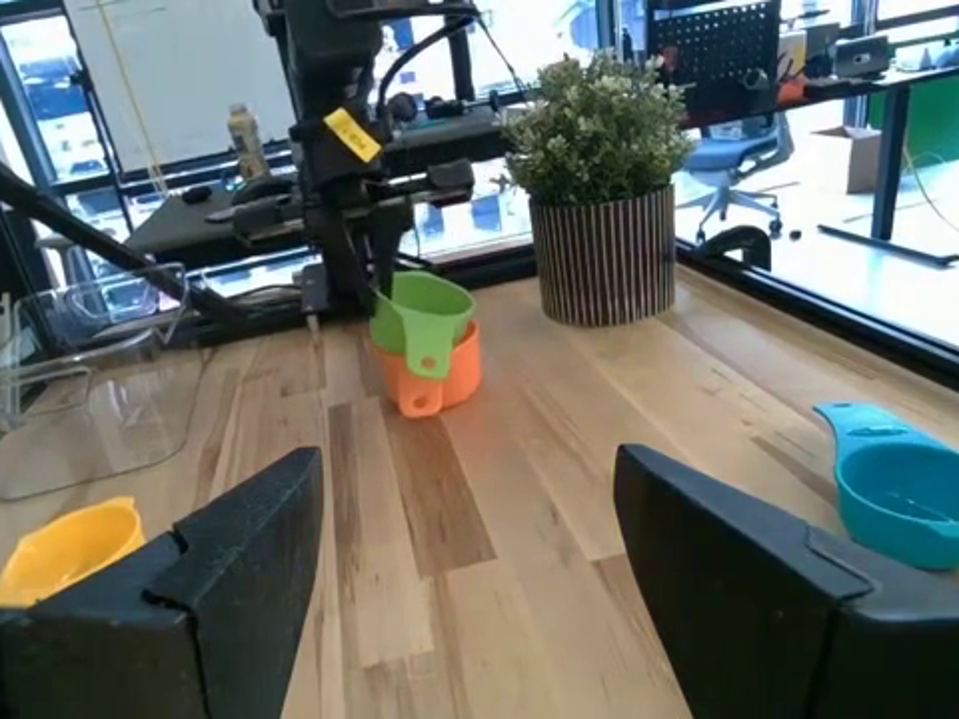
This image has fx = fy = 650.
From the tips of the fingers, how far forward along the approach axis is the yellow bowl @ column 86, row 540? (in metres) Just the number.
0.225
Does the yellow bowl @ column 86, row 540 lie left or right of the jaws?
left
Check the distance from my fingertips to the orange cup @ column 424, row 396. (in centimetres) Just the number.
39.1
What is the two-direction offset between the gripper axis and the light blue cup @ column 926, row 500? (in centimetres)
right by 23.7 / down by 11.6
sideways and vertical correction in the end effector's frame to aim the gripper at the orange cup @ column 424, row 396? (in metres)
left by 0.004 / down by 0.144
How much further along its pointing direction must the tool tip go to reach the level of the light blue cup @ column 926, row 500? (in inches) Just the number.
6.8
